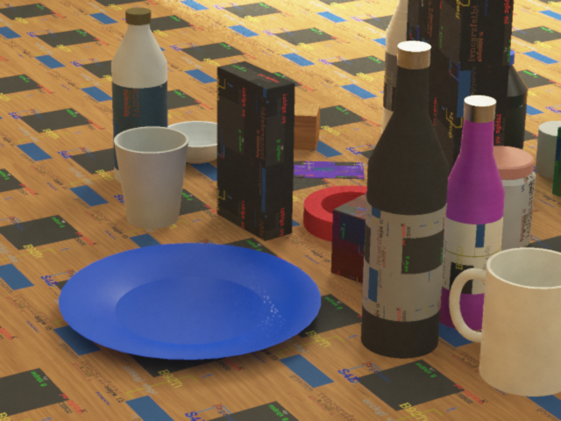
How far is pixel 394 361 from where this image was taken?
1.568m

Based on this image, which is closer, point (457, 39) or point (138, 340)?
point (138, 340)

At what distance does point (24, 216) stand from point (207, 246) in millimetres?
241

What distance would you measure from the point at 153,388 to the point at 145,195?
1.187 feet

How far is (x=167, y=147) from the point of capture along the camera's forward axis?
1874 mm

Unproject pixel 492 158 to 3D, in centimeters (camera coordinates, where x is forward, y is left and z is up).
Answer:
(158.1, -20.4, 5.0)

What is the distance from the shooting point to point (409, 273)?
1.538 metres

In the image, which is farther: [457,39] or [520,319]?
[457,39]

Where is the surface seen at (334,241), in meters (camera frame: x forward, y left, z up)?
(1.731, -0.057, -0.033)

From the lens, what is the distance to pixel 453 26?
1.784m

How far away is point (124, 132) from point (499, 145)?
422 millimetres

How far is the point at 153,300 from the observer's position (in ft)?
5.484

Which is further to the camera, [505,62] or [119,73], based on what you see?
[119,73]

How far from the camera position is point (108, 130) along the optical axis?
213.6 cm

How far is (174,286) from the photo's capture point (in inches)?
67.02

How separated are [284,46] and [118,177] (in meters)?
0.584

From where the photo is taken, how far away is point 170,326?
1.618 meters
